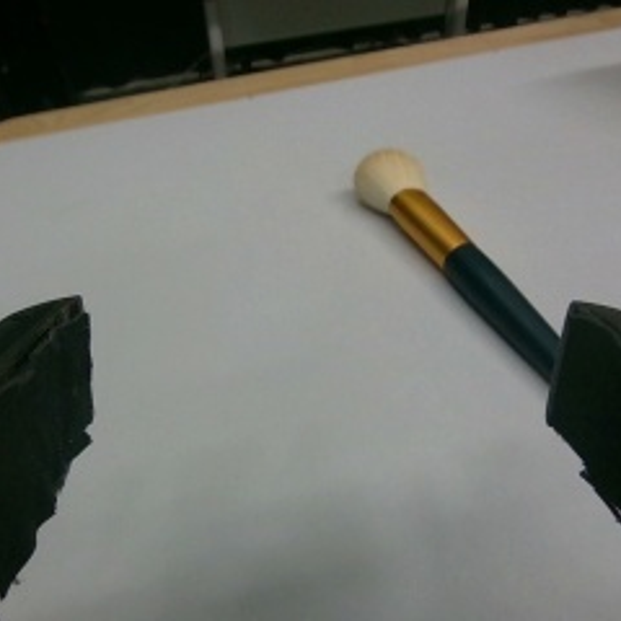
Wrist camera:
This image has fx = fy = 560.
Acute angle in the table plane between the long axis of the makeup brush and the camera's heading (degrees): 26
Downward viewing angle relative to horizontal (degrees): 43
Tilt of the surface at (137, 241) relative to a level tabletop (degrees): 0
